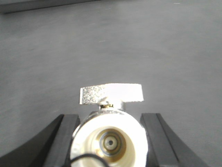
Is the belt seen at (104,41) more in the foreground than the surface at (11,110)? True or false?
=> false
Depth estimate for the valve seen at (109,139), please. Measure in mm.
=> 109 millimetres
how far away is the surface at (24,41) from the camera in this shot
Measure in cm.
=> 64.5 centimetres
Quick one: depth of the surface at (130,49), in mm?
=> 618 millimetres
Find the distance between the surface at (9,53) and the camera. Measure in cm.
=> 56.5 centimetres
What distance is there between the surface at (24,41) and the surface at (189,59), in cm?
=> 59.5 centimetres
